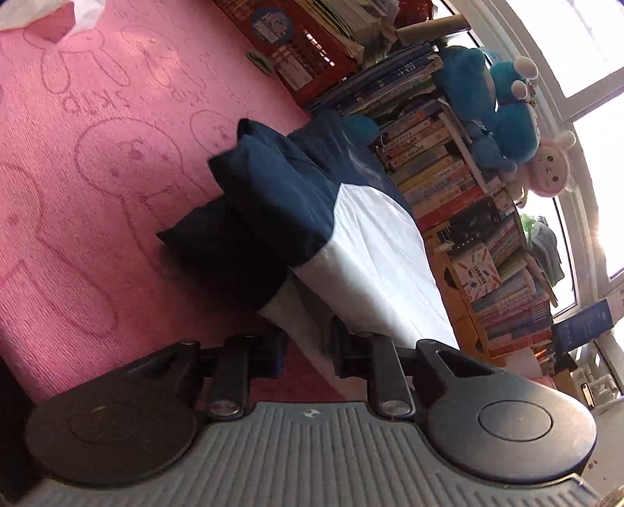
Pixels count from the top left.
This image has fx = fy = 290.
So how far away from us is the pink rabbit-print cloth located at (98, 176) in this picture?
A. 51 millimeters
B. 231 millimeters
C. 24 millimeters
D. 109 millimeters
D. 109 millimeters
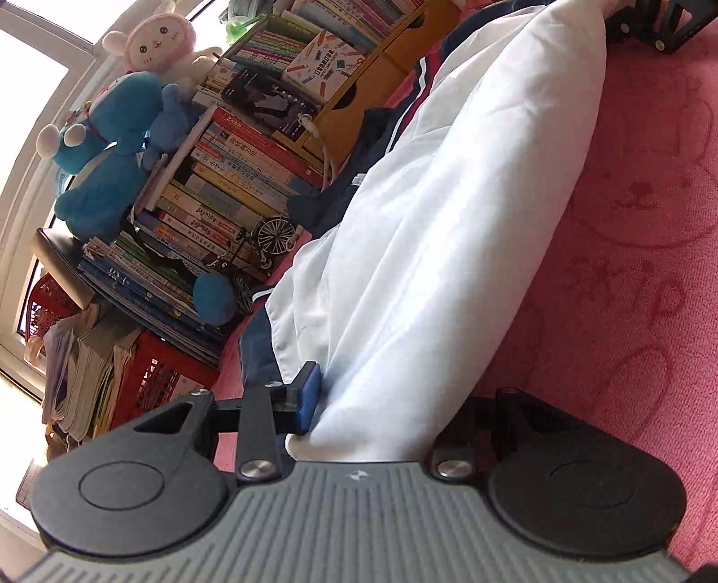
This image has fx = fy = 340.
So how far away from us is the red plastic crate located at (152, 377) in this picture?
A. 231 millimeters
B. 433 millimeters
B. 433 millimeters
